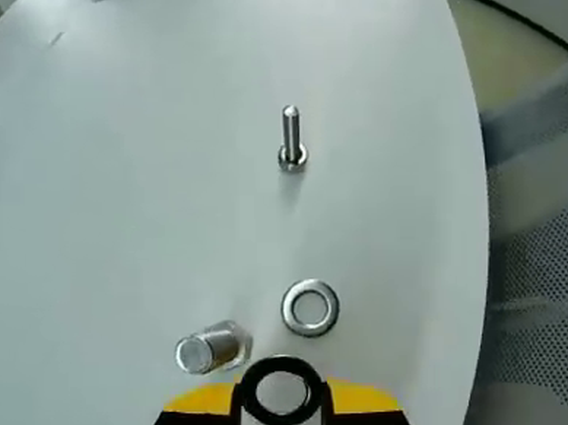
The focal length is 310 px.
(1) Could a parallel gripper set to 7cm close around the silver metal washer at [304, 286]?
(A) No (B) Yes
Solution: B
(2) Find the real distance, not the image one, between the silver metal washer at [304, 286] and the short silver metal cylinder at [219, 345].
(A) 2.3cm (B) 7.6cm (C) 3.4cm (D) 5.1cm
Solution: B
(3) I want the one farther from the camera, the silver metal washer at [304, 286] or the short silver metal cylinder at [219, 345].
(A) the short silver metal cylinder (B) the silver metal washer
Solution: B
